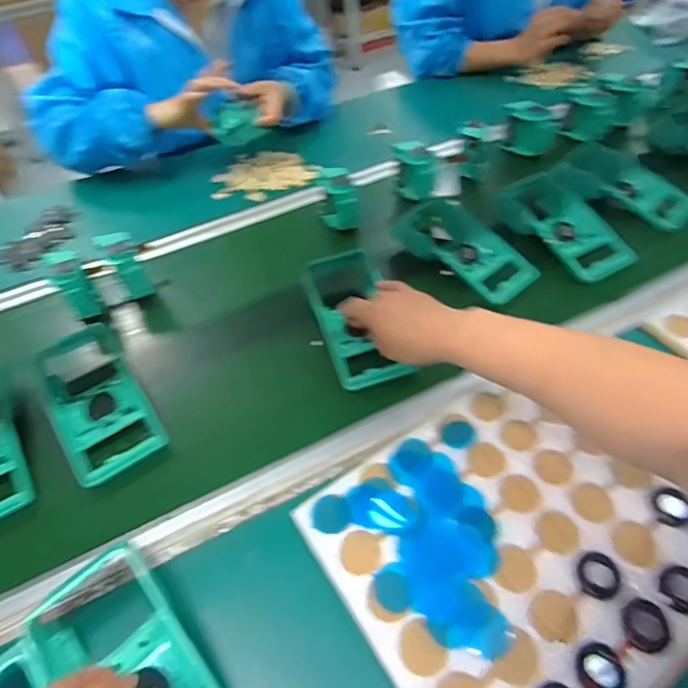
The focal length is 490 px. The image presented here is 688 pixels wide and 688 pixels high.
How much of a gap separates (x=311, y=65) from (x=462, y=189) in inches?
16.61

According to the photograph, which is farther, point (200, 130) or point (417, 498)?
point (200, 130)

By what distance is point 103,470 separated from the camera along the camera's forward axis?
1.607 ft

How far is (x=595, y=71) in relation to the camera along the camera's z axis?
43.67 inches

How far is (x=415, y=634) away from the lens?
359 millimetres

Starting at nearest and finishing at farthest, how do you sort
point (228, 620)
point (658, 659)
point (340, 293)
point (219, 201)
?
point (658, 659)
point (228, 620)
point (340, 293)
point (219, 201)

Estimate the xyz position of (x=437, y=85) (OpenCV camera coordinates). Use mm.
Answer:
(233, -643, 1193)

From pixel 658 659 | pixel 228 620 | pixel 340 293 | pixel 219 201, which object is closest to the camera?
pixel 658 659

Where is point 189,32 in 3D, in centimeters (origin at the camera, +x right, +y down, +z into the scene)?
(-28.1, -56.7, 87.8)

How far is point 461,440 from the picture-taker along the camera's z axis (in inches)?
18.22

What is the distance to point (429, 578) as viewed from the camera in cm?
38.3

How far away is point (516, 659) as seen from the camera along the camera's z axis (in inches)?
13.63

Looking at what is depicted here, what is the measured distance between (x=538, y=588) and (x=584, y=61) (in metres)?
1.208

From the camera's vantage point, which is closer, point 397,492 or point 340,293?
point 397,492

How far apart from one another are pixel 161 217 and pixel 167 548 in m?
0.565

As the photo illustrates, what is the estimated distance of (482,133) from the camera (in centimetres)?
79.3

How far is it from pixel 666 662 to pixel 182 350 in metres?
0.540

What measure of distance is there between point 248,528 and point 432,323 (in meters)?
0.242

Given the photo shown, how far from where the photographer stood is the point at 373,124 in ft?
3.833

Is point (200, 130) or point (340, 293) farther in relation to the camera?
point (200, 130)

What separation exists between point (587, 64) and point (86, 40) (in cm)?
106.2

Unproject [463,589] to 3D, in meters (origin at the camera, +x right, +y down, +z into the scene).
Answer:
(0.091, 0.186, 0.377)

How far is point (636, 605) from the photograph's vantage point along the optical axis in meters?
0.358
